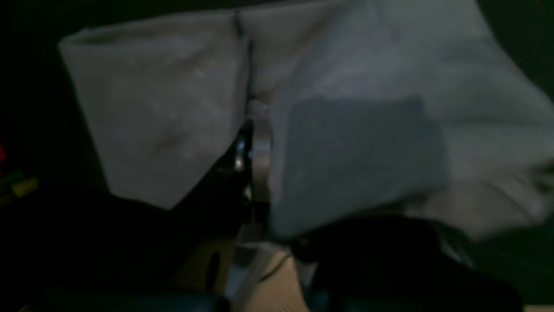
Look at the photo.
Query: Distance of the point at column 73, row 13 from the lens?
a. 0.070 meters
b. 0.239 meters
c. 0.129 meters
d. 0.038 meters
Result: b
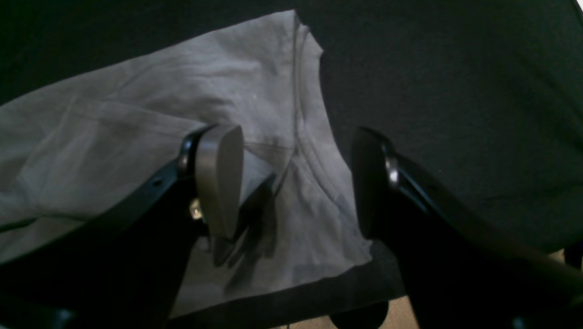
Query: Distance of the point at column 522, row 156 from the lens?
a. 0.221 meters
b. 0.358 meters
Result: a
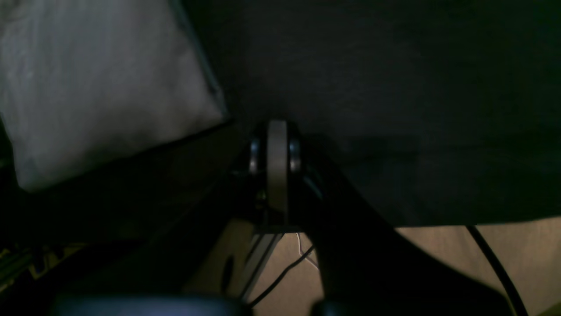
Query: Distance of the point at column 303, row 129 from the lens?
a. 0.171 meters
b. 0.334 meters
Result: a
